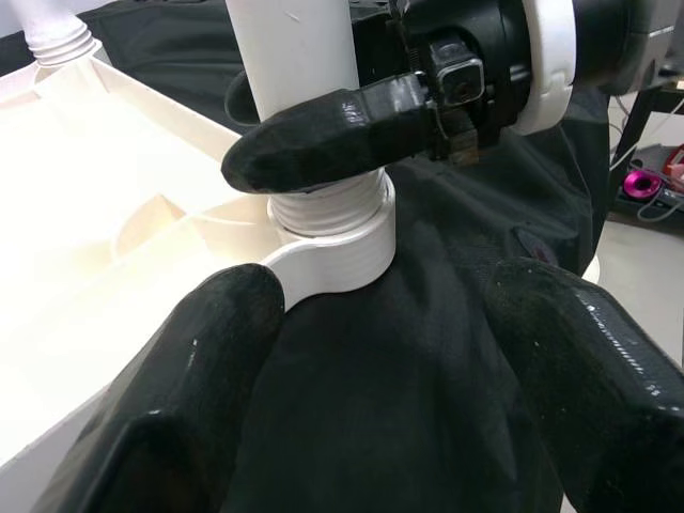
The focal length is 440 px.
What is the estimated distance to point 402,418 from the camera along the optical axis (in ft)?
0.571

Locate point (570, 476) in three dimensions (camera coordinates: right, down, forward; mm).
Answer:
(34, 34, 67)

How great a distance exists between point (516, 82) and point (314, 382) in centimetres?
13.5

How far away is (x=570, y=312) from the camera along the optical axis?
0.069 metres

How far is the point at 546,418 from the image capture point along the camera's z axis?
0.074m

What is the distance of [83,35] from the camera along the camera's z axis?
323 mm

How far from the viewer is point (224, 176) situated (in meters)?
0.157

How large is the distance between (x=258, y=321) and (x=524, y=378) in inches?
2.01

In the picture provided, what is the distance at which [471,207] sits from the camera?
0.773ft

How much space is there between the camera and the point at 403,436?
170 mm

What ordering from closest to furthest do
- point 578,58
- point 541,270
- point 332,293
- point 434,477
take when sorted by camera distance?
1. point 541,270
2. point 578,58
3. point 434,477
4. point 332,293

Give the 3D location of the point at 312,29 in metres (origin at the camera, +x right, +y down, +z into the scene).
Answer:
(-0.010, -0.066, 0.129)

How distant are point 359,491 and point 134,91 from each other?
0.282 metres

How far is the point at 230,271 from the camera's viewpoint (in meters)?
0.091

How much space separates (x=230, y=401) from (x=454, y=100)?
99 millimetres

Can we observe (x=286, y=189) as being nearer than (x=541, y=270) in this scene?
No

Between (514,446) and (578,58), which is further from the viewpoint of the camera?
(514,446)

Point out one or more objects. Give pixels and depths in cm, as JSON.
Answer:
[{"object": "socket", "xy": [337, 245], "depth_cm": 18.0}]
